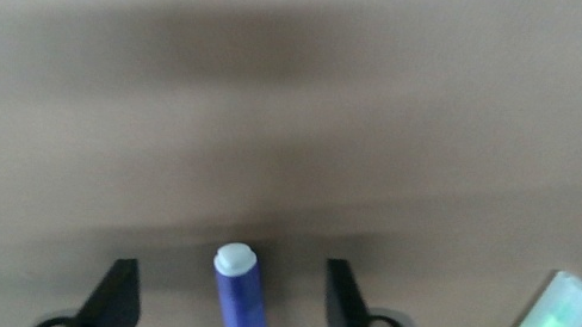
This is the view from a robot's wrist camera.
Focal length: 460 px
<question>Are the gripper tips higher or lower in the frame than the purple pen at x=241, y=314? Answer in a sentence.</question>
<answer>In the frame, the gripper tips appear higher than the purple pen at x=241, y=314.</answer>
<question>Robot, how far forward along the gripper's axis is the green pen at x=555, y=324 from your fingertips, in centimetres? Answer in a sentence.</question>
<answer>The green pen at x=555, y=324 lies ahead of the gripper tips, along the gripper axis, by 0.7 centimetres.</answer>
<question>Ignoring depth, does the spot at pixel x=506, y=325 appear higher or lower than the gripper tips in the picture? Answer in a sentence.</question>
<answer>The spot at pixel x=506, y=325 is lower in the picture.</answer>
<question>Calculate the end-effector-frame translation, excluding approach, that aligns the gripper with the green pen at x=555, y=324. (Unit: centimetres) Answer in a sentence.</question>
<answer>Lining up the fingers on the green pen at x=555, y=324 means moving them 12.2 centimetres right and 2.1 centimetres down.</answer>
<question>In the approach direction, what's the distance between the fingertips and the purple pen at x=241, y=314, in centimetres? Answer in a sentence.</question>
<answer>The remaining forward travel before the fingers are even with the purple pen at x=241, y=314 is 0.6 centimetres.</answer>
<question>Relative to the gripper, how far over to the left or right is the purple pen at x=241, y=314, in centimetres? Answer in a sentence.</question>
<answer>The left-right offset of the purple pen at x=241, y=314 with respect to the end effector is 0.3 centimetres right.</answer>
